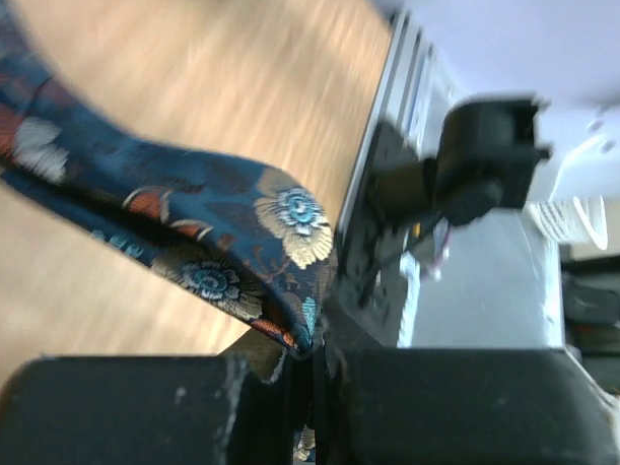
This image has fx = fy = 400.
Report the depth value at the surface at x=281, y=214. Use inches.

About 3.8 inches.

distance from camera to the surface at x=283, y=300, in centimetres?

About 8.8 centimetres.

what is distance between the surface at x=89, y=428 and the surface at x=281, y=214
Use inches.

About 2.7 inches.

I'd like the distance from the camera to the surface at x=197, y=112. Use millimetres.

About 270 millimetres.

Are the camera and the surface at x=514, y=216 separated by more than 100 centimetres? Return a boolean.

False

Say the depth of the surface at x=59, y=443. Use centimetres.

About 3.0 centimetres.

